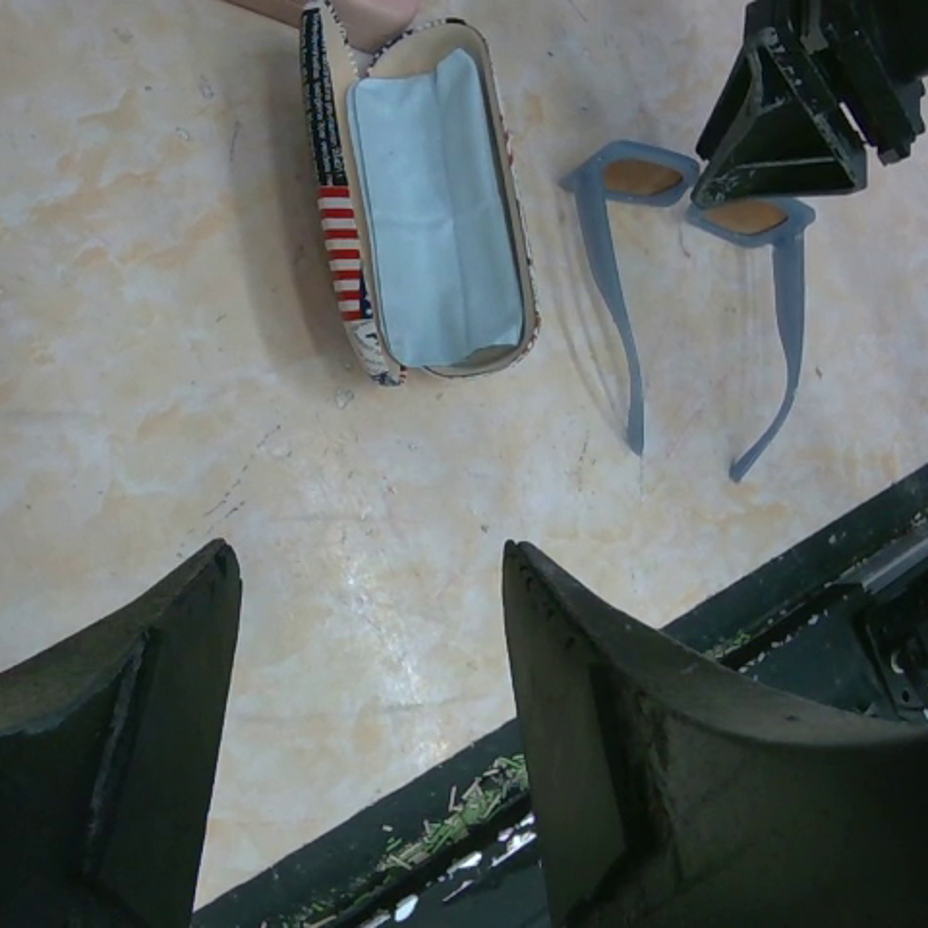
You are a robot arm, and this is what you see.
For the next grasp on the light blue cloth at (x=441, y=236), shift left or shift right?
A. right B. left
A. right

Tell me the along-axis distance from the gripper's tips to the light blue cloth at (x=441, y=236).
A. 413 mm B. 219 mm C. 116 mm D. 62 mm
B. 219 mm

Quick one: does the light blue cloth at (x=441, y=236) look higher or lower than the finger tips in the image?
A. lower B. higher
B. higher

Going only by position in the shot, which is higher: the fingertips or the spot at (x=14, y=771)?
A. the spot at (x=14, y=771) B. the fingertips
B. the fingertips

